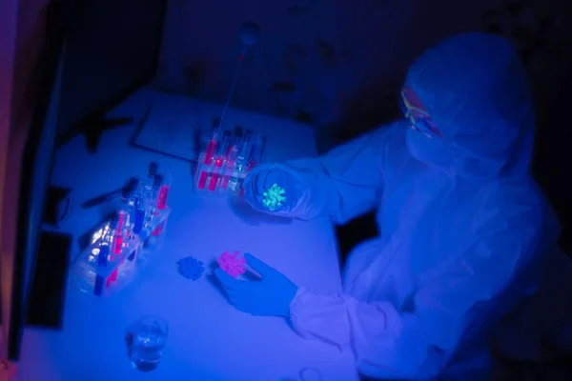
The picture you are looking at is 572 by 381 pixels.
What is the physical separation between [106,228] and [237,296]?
346mm

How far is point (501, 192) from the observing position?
1061 mm

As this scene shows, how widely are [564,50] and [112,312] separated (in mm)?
1865

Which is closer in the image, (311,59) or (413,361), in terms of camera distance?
(413,361)

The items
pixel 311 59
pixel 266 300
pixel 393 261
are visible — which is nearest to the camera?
pixel 266 300

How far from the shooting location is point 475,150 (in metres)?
1.05

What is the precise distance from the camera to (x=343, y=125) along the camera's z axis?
2064mm

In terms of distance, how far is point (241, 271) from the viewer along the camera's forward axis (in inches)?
42.5

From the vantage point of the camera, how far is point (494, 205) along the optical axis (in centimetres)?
105

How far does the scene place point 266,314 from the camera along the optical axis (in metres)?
1.02

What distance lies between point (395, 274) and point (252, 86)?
43.1 inches

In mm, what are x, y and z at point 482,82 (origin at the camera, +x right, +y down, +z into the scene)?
(474, -261, 1021)

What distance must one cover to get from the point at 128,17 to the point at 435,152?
3.22ft

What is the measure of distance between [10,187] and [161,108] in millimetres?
1197

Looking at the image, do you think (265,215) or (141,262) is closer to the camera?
(141,262)

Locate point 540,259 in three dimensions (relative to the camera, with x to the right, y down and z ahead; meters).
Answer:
(0.62, 0.17, 1.04)

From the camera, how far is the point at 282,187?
4.45 feet

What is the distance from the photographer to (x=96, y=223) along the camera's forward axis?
43.4 inches

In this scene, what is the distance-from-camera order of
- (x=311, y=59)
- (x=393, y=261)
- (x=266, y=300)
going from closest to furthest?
(x=266, y=300)
(x=393, y=261)
(x=311, y=59)

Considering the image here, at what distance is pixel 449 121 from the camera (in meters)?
1.06

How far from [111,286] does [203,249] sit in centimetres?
27

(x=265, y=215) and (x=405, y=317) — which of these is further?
(x=265, y=215)

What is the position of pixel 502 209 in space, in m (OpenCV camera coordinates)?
(0.53, 0.05, 1.03)
